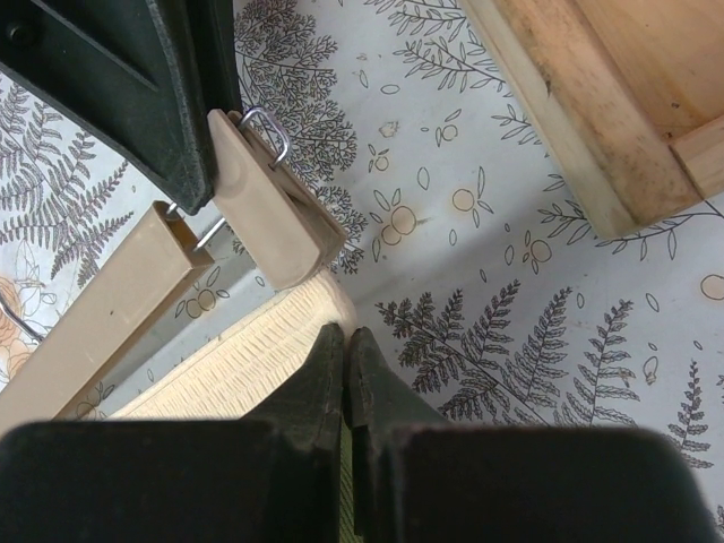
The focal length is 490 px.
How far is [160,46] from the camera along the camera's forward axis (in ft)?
0.44

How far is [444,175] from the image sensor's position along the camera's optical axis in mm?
190

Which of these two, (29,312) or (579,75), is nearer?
(579,75)

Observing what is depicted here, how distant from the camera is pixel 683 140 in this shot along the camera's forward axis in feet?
0.39

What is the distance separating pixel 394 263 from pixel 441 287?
2.1cm

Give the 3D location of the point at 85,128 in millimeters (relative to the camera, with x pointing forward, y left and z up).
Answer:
(147, 84, 43)

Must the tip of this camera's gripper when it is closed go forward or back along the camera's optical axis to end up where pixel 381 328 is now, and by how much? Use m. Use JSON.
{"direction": "forward", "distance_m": 0.047}

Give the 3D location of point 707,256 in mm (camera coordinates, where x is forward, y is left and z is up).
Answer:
(164, -115, 5)

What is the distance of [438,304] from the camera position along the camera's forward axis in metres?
0.19

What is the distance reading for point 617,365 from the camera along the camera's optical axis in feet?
0.56

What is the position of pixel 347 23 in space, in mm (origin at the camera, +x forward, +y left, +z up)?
(201, 6, 102)

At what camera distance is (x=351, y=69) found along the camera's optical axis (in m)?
0.20

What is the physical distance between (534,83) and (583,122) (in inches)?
0.89

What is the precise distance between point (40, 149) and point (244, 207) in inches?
6.90

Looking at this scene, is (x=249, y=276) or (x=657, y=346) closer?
(x=657, y=346)

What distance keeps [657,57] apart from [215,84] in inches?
5.69

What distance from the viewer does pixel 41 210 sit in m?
0.25

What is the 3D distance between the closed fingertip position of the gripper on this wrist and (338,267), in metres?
0.06

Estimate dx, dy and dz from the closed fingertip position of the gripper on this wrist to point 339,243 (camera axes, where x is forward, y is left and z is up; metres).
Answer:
(0.005, 0.003, 0.028)

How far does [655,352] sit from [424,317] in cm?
8.0

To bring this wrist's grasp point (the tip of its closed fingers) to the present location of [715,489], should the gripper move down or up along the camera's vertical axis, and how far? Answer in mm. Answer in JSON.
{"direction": "down", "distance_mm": 53}

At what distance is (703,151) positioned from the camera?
11.8 cm

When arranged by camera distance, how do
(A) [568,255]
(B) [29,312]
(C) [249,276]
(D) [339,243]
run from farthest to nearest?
1. (B) [29,312]
2. (C) [249,276]
3. (A) [568,255]
4. (D) [339,243]

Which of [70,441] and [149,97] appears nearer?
[70,441]

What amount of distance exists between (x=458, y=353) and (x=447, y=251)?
0.04 metres

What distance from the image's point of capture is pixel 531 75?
5.53 inches

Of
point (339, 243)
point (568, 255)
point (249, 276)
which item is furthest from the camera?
point (249, 276)
